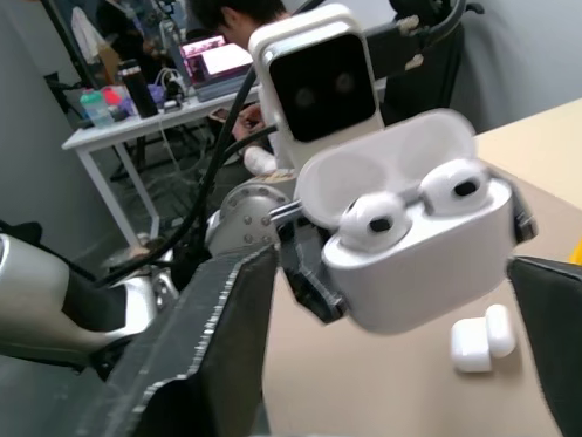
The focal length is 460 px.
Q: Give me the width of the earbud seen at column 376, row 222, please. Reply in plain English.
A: I'd say 0.018 m.
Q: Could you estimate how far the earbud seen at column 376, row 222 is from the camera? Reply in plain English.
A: Somewhere near 0.118 m.
